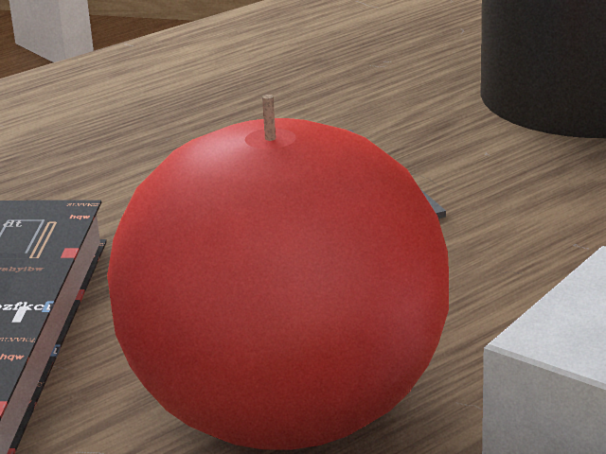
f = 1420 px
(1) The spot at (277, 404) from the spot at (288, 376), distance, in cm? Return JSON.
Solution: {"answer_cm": 0.8}
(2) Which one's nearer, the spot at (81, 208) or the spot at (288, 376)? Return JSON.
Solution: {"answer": "spot at (288, 376)"}
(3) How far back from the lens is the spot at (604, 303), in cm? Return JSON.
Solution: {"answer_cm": 29.9}
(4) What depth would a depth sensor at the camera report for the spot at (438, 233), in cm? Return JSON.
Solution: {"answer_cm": 32.5}
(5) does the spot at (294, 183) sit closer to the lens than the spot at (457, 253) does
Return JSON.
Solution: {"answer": true}
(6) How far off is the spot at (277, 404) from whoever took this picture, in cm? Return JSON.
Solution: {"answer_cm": 30.5}
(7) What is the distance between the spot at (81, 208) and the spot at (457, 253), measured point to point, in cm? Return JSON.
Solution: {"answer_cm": 11.4}
